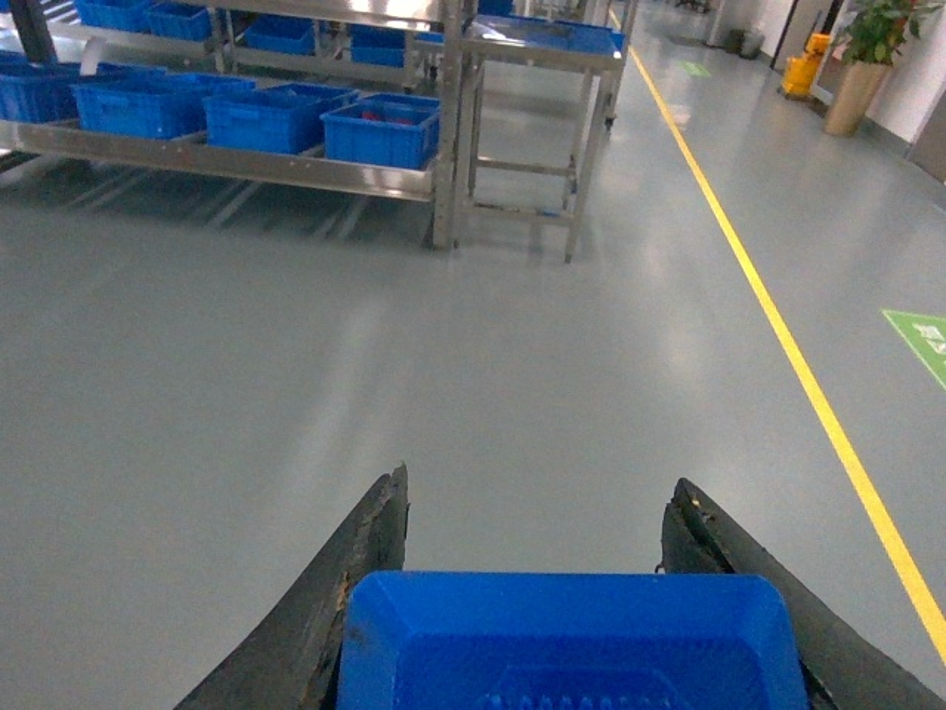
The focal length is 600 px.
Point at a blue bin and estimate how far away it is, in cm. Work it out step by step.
Position in the image: (435, 639)
Endpoints: (343, 641), (794, 641)
Size in the image = 794 - 343 = 451 px
Physical size: about 4.8 cm
Distance from the camera = focal length * physical size / size in the image = 600 * 4.8 / 451 = 6.4 cm
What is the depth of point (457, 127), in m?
2.275
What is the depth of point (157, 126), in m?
2.071
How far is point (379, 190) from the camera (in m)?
2.143
